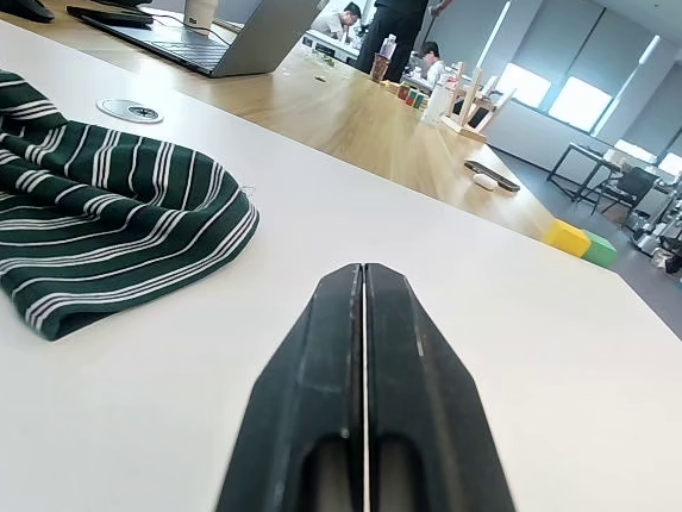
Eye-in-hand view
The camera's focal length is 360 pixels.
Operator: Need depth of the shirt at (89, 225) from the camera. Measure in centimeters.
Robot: Roughly 22.5 cm from the viewpoint.
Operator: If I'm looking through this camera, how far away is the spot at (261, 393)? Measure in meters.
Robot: Somewhere near 0.063 m.
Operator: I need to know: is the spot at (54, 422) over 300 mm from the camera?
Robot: No.
